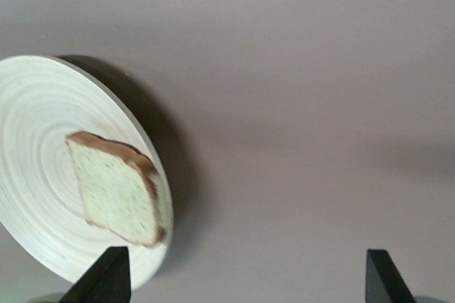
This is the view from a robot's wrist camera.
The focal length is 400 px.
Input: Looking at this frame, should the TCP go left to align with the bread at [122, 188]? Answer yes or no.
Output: Yes.
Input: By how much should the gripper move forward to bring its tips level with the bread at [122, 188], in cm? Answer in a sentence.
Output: Only counting the approach direction, the bread at [122, 188] is forward of the fingertip plane by 24.5 centimetres.
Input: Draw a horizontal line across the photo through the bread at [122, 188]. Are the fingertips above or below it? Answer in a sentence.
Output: The fingertips appear below the bread at [122, 188] in the photo.
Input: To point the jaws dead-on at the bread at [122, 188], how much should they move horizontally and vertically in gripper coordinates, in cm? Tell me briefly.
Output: Move 14.7 centimetres to the left and 4.7 centimetres down.
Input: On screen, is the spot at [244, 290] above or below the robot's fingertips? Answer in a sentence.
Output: In the 2D image, the spot at [244, 290] is below the robot's fingertips.
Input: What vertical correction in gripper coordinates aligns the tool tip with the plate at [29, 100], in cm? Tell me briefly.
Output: It's 3.9 centimetres up.
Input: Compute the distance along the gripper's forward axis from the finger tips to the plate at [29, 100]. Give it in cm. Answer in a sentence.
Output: To be level with the plate at [29, 100], the gripper must still advance 30.3 centimetres.
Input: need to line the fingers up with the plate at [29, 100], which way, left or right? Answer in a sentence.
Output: In this image, the plate at [29, 100] sits on the gripper's left.
